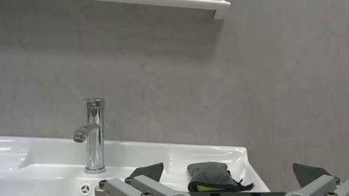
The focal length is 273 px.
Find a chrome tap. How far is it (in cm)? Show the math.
Location: (94, 135)
Opposite edges: (88, 99), (90, 173)
Apparent size = sqrt((90 - 88)**2 + (173 - 99)**2) = 74 px
True size ~ 18.9 cm
Depth = focal length * true size / apparent size = 273 * 18.9 / 74 = 69.7 cm
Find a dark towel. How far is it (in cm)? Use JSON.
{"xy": [211, 175], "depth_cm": 58.8}
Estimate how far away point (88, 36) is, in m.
0.735
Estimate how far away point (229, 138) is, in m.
0.782
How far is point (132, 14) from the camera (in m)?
0.740
